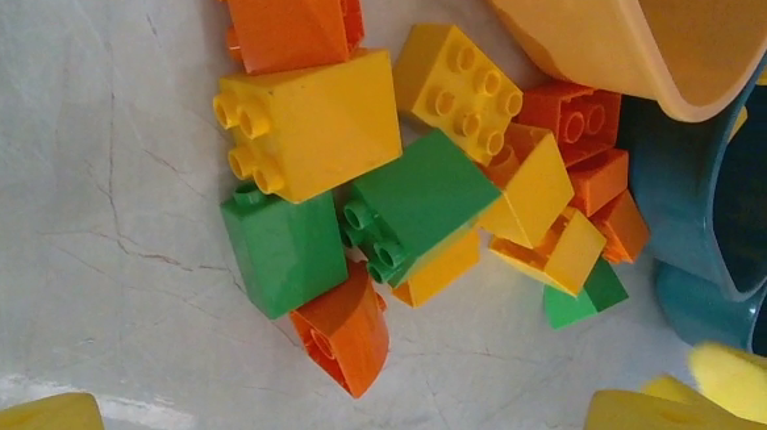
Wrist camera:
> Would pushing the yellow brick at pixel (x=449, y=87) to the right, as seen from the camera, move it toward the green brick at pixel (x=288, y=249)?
No.
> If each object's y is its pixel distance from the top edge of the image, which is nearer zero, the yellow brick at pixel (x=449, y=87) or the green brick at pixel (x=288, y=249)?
The yellow brick.
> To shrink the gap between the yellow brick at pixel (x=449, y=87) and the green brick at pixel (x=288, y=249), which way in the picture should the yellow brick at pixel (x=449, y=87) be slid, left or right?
Left.
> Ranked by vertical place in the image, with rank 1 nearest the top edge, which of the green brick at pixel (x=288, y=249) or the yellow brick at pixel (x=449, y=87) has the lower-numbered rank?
The yellow brick.
